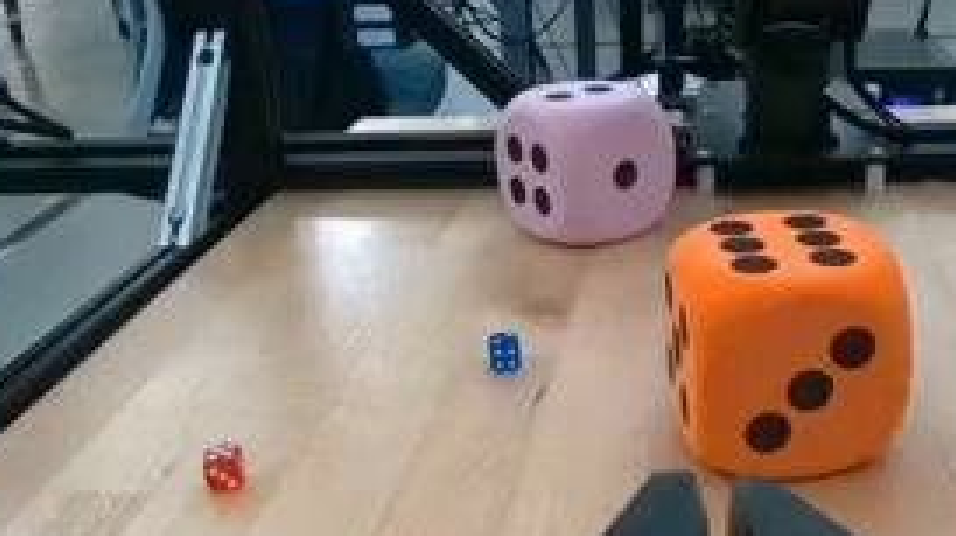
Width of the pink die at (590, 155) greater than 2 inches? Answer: yes
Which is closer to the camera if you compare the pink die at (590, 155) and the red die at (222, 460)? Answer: The red die.
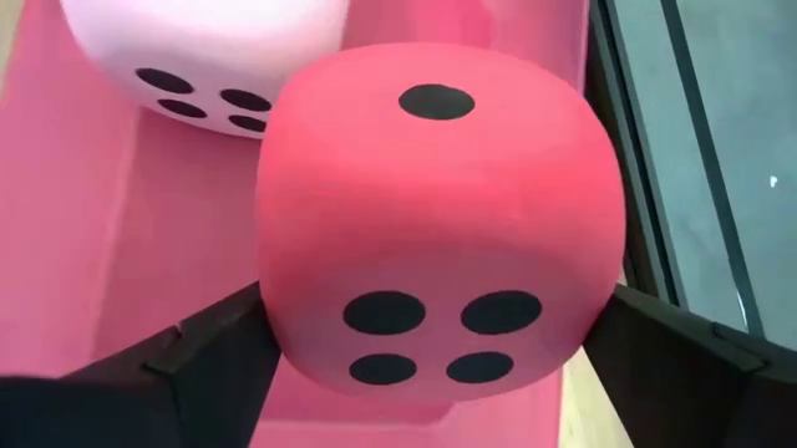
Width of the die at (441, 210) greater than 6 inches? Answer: no
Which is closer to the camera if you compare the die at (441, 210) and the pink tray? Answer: The die.
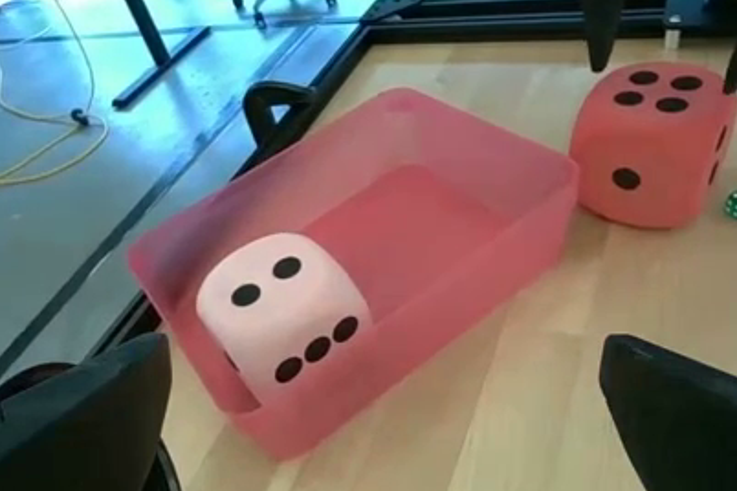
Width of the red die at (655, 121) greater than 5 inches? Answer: no
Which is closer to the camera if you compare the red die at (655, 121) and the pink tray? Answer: The red die.
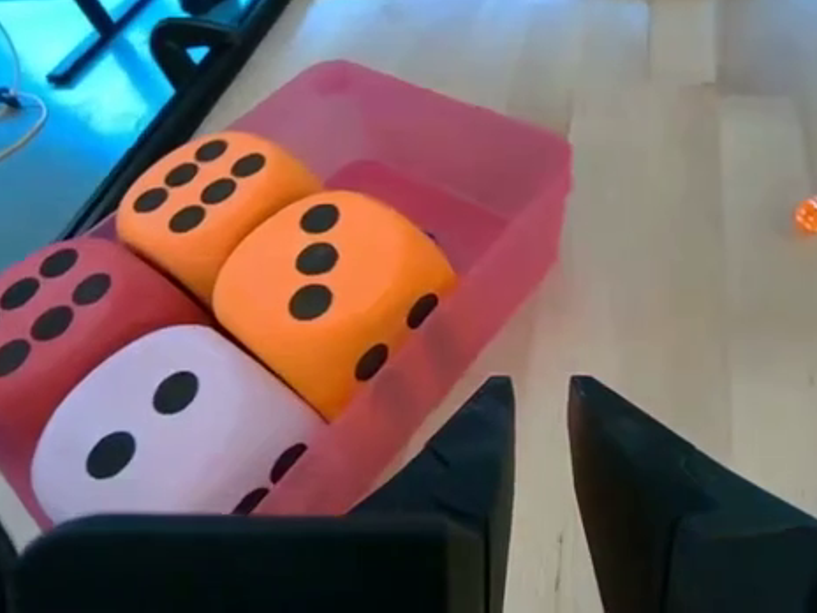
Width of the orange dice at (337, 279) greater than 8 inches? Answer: no
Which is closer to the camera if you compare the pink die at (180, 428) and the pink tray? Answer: The pink die.
